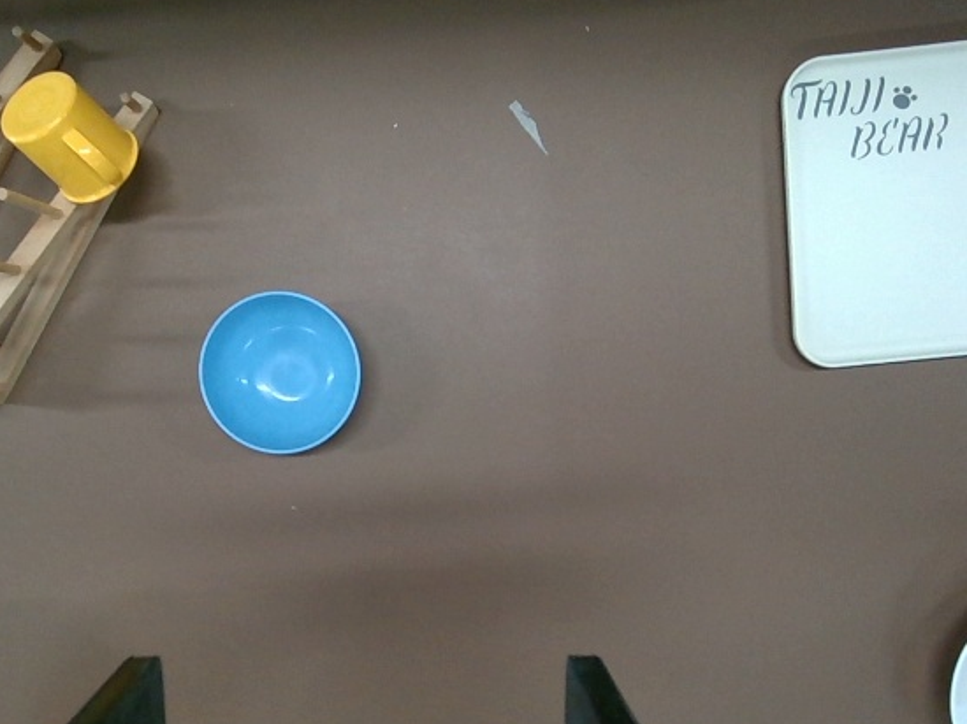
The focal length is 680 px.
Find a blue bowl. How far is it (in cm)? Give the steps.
Pixel: (282, 366)
Opposite edges: (279, 292), (279, 454)
Size in pixels = 454 − 292 = 162 px
True size ≈ 13.8 cm
Depth = focal length × true size ÷ size in pixels = 680 × 13.8 ÷ 162 = 57.9 cm
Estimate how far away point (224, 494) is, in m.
0.621
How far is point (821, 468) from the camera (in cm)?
60.4
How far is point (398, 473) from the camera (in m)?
0.615
